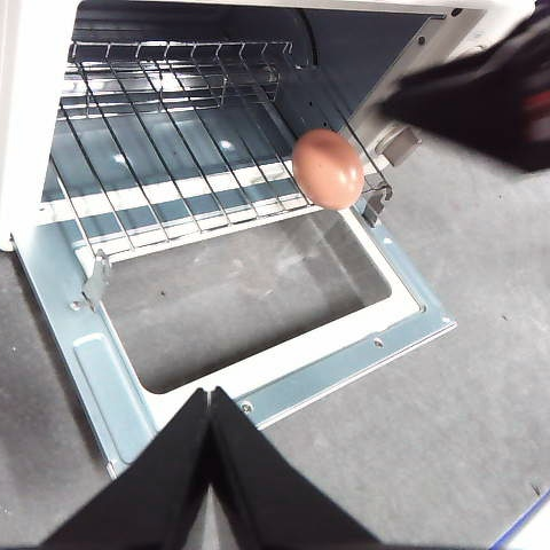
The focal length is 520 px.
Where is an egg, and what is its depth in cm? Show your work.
Position in the image: (328, 166)
Opposite edges: (298, 140), (357, 198)
Apparent span = sqrt((357 - 298)^2 + (198 - 140)^2) = 83 px
Actual span ≈ 5.6 cm
Distance from the camera = focal length * actual span / apparent span = 520 * 5.6 / 83 = 35.1 cm
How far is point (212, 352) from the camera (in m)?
0.366
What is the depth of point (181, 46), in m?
0.495
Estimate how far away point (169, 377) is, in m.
0.344
